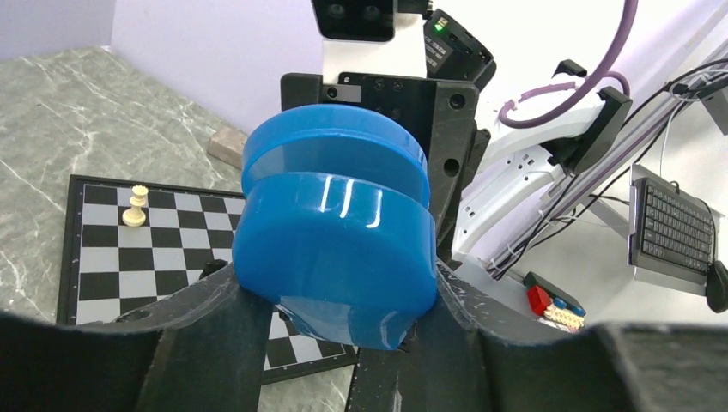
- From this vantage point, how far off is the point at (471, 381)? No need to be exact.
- Maybe 7 cm.
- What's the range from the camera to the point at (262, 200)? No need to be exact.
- Around 10 cm.
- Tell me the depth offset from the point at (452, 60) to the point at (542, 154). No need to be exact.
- Roughly 23 cm farther from the camera.
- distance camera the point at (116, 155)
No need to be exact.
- Approximately 56 cm.
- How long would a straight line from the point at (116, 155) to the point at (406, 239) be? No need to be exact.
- The distance is about 61 cm.
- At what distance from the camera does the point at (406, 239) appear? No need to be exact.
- Estimated at 10 cm.
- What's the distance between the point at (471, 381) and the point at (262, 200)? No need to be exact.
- Estimated: 6 cm.
